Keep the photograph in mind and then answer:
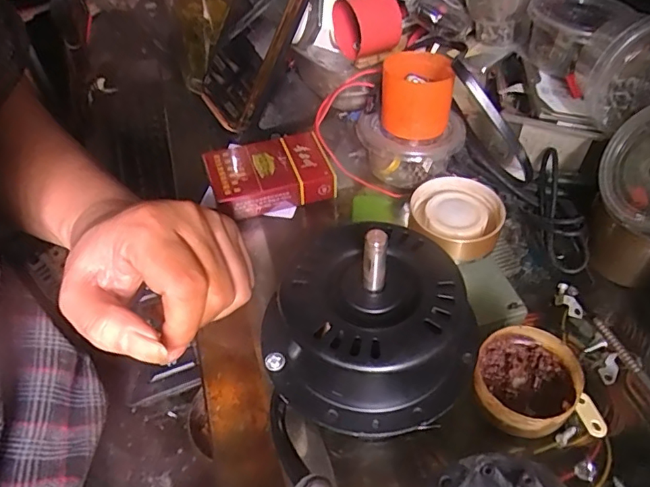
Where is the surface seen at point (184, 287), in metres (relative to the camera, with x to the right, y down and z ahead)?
(-0.067, 0.021, 0.255)

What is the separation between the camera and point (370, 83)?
1.317 ft

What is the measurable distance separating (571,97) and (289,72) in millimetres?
256

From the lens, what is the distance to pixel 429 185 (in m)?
0.366

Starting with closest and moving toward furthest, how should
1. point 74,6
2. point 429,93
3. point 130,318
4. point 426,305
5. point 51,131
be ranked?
point 426,305 → point 130,318 → point 429,93 → point 51,131 → point 74,6

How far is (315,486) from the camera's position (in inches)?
8.43

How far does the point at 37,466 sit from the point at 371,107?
326mm

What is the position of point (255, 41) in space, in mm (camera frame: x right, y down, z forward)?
(-139, -410, 1054)

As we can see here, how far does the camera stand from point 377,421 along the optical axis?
0.234 metres

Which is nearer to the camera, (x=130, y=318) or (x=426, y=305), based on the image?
(x=426, y=305)

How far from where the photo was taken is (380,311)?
232 millimetres

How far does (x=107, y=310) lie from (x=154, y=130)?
0.433 m

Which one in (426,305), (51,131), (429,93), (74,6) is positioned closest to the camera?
(426,305)

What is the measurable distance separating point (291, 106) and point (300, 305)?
271mm

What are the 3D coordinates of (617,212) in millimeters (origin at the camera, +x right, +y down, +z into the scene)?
(180, -19, 304)

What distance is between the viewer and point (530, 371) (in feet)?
0.937

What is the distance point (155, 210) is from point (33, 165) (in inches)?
5.65

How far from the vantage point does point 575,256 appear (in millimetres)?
344

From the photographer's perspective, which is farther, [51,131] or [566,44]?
[51,131]

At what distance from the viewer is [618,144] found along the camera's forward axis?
0.320 metres

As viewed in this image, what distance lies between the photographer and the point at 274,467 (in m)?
0.306

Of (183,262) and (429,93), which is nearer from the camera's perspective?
(183,262)

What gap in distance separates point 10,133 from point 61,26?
1.134ft
